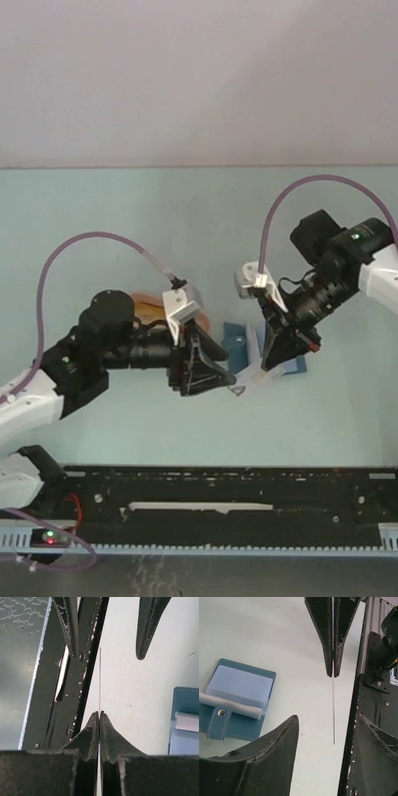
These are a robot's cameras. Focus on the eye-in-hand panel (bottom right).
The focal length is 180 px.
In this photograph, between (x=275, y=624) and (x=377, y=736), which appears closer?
(x=377, y=736)

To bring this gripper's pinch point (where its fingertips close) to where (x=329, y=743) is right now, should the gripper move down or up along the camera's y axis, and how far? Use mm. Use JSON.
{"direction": "down", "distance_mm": 71}

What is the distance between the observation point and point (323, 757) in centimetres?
32.2

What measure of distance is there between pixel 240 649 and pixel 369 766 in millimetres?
359

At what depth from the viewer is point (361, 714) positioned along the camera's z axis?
1.245ft

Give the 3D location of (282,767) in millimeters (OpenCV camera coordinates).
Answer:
(-8, 37, 93)

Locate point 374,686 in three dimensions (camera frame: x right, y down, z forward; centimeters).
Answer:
(18.3, -2.4, 40.7)

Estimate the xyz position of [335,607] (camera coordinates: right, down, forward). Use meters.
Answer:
(0.025, -0.061, 0.120)

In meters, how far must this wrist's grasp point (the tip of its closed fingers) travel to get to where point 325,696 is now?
0.235

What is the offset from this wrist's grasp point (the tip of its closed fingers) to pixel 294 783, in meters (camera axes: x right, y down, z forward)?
(-0.031, 0.124, 0.147)

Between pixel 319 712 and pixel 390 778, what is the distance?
0.993ft

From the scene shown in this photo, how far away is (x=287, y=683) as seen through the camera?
1.226 ft

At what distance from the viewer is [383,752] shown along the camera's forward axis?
0.068 m

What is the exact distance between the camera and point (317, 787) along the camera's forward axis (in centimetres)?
29.7

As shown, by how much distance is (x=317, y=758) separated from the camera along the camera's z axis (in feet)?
1.045

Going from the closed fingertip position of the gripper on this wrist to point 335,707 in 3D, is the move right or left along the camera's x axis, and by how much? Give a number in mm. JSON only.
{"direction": "right", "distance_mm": 55}

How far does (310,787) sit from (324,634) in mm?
256

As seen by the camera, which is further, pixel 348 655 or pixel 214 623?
pixel 348 655

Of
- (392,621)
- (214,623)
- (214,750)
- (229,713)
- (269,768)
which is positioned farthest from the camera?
(214,623)

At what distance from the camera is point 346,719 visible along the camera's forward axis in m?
0.366

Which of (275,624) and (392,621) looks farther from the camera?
(275,624)

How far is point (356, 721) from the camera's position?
14.36 inches

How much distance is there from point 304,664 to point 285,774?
1.077ft

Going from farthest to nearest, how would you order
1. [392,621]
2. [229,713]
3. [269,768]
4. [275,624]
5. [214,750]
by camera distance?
[275,624] > [392,621] > [214,750] > [229,713] > [269,768]

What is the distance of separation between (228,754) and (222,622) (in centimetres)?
39.5

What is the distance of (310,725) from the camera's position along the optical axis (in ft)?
1.128

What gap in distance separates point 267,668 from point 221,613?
0.160m
